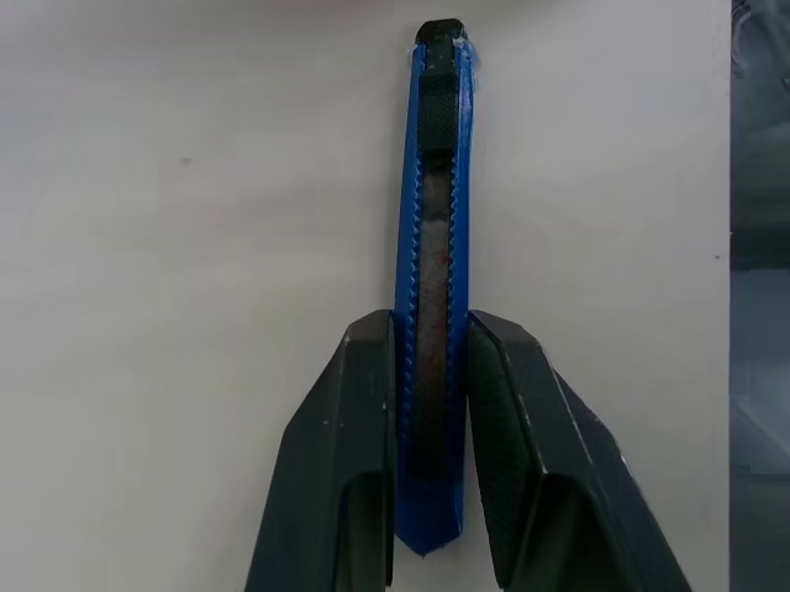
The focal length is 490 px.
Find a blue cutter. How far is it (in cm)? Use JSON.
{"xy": [431, 233], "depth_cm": 10.1}
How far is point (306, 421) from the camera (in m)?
0.067
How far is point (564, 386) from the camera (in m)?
0.069
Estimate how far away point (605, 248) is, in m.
0.102
